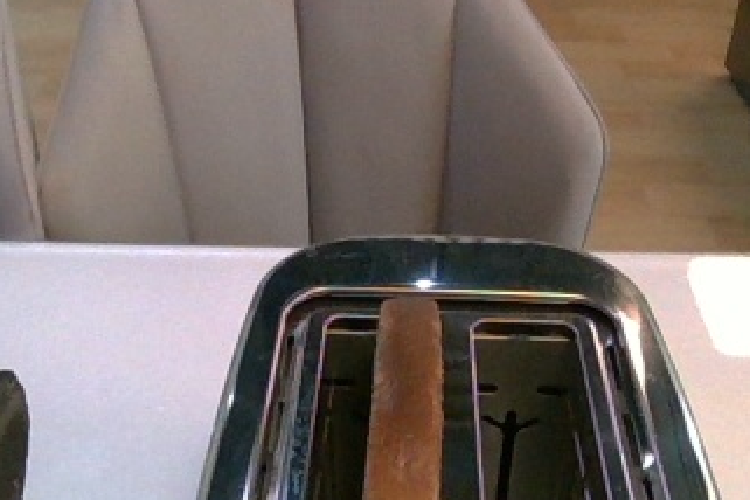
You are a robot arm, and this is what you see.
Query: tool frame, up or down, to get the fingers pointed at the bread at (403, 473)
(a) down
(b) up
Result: (a)
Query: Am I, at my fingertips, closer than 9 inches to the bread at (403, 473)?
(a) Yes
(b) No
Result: (a)
